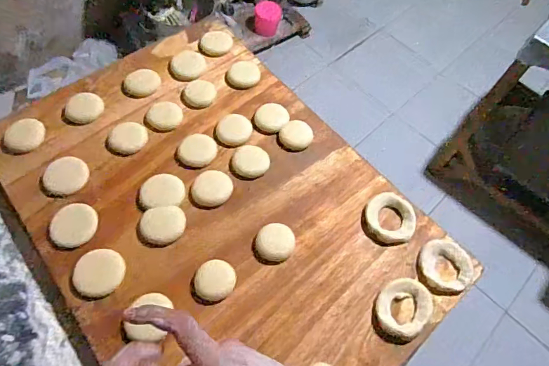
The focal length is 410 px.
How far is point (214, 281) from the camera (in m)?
0.496
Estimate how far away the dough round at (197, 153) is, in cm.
60.4
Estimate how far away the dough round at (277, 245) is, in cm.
53.7
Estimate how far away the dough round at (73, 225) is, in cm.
52.8
